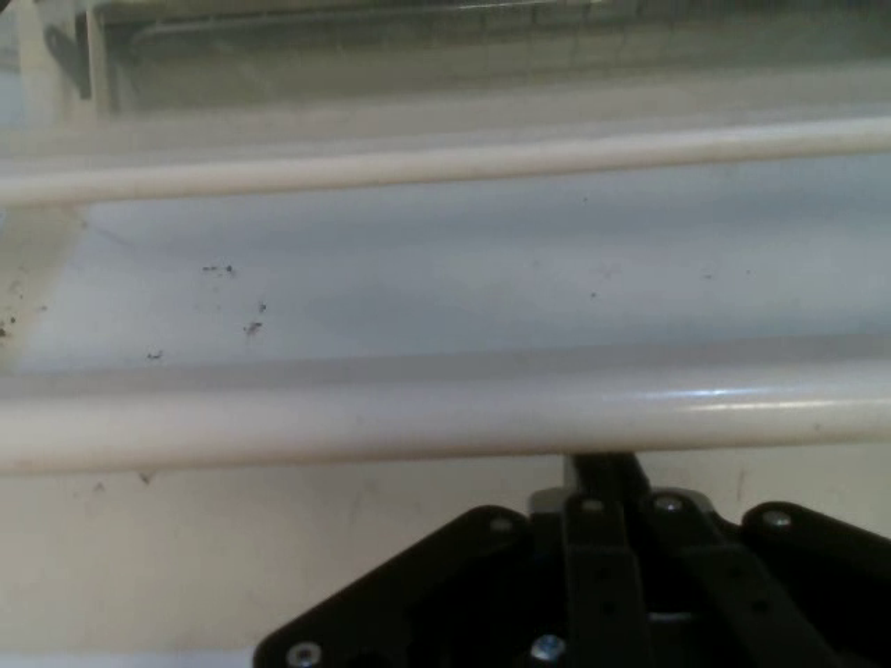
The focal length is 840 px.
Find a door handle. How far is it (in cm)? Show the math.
Pixel: (418, 418)
Edge pixels: (443, 356), (447, 456)
Apparent size = sqrt((447 - 443)**2 + (456 - 356)**2) = 100 px
Real size ~ 1.8 cm
Distance from the camera = focal length * real size / apparent size = 840 * 1.8 / 100 = 15.1 cm
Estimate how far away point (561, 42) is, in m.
0.393
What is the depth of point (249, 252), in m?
0.332
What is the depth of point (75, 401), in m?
0.151
